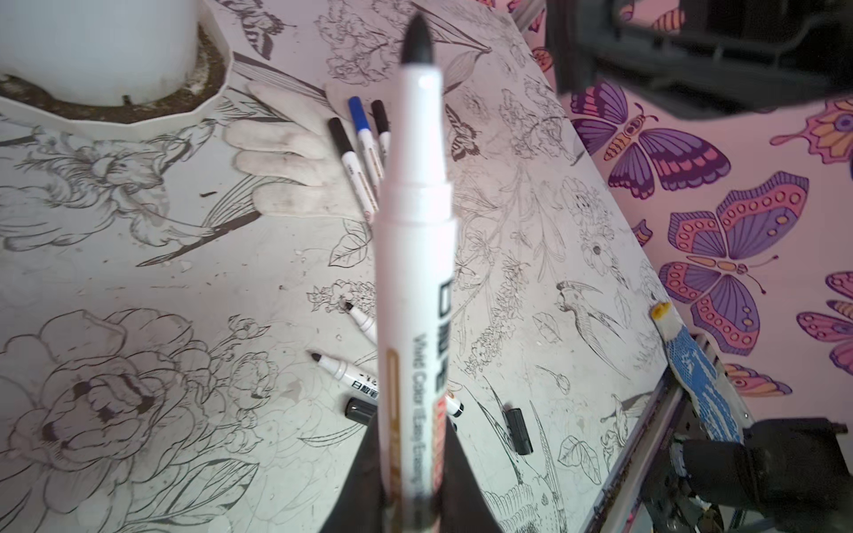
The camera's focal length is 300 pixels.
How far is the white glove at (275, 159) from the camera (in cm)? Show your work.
Physical span ≈ 8.6 cm
Endpoints: (239, 169), (333, 144)
Span in pixels = sqrt((333 - 239)^2 + (169 - 144)^2) = 97 px
Depth = focal length * physical span / span in pixels = 300 * 8.6 / 97 = 26.6 cm
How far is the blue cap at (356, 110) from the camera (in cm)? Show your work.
Physical span ≈ 3.3 cm
Endpoints: (352, 97), (363, 129)
Span in pixels = sqrt((363 - 352)^2 + (129 - 97)^2) = 34 px
Depth = focal length * physical span / span in pixels = 300 * 3.3 / 34 = 29.1 cm
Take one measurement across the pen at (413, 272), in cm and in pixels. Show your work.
Physical span ≈ 1.3 cm
Endpoints: (376, 272), (453, 272)
Span in pixels = 453 - 376 = 77 px
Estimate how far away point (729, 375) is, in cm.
56.2
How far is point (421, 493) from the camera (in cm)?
6.1
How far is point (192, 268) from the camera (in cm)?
19.7
